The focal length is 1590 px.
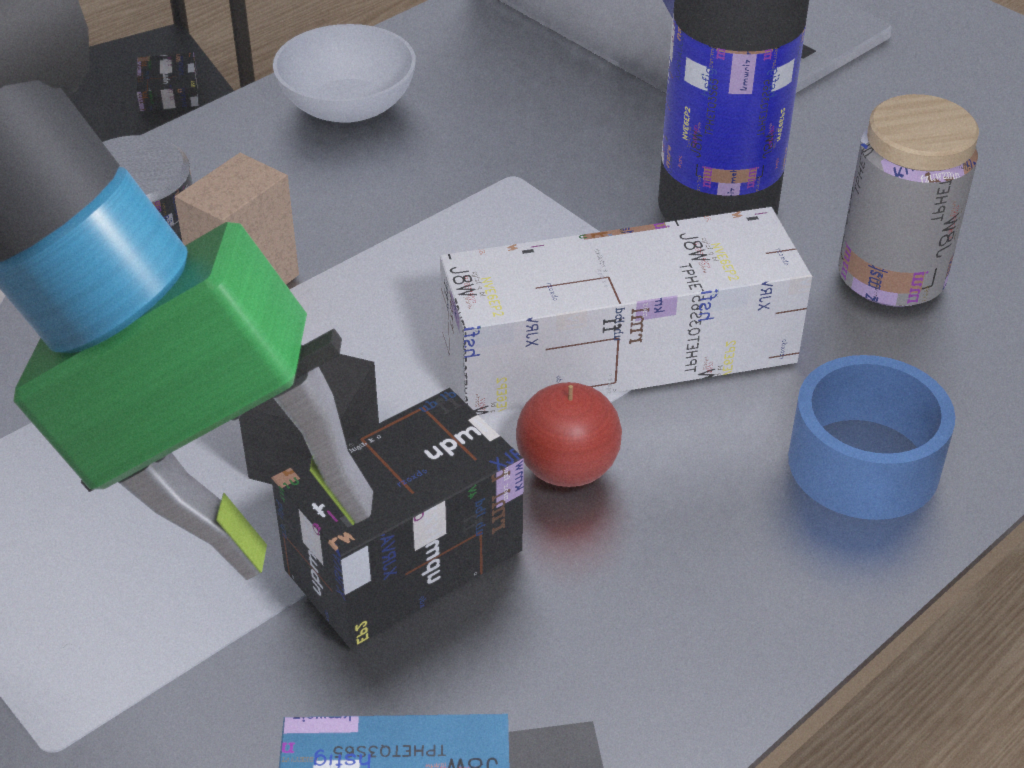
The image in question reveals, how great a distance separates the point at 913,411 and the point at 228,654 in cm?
43.5

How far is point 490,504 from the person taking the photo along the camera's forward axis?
874mm

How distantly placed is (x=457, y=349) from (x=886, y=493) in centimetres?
27.3

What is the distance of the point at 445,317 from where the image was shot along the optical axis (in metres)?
1.022

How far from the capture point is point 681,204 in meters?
1.129

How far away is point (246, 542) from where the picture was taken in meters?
0.620

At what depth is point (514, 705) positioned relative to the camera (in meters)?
0.847

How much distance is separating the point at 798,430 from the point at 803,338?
12.9 centimetres

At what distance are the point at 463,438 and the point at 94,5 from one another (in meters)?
2.126

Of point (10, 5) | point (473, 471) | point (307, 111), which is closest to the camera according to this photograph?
point (10, 5)

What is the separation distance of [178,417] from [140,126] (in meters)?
1.576

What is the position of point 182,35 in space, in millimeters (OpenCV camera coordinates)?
(-459, -485, 2219)

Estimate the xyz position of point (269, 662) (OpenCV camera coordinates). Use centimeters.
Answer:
(-13.2, 15.1, 86.6)

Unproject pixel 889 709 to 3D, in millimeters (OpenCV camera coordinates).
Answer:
(405, 349, 1709)

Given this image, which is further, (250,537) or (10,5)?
(250,537)

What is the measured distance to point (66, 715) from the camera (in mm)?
839

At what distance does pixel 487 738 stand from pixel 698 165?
562mm

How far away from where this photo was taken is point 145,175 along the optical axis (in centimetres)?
113.1

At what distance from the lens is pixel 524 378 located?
991mm

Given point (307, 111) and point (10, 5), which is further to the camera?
point (307, 111)

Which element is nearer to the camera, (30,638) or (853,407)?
(30,638)

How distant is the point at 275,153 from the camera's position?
1211 mm

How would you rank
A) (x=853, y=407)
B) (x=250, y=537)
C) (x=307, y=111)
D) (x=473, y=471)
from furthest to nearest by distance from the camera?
(x=307, y=111) > (x=853, y=407) > (x=473, y=471) > (x=250, y=537)
